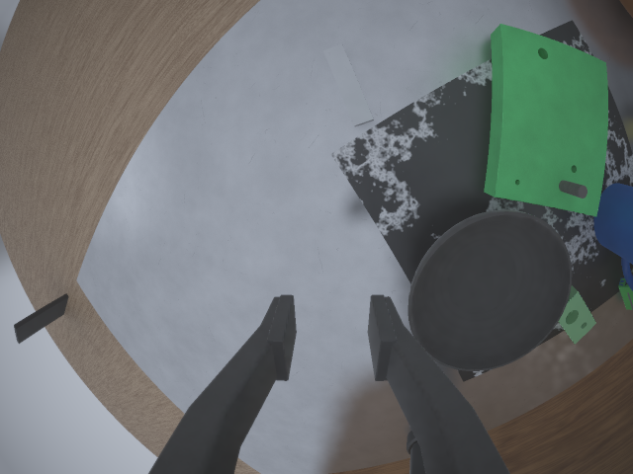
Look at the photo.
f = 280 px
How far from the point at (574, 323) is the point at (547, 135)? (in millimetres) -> approximately 204 millimeters
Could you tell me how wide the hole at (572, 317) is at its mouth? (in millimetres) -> approximately 18 millimeters
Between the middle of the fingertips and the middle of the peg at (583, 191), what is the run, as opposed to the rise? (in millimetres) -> approximately 191 millimeters
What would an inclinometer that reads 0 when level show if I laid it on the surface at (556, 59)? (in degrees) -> approximately 0°
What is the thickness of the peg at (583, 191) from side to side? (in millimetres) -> approximately 10 millimeters
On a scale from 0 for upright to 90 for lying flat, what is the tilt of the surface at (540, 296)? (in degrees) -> approximately 47°
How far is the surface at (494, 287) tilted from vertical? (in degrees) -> approximately 90°
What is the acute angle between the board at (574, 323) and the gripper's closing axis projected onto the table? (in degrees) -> approximately 39°
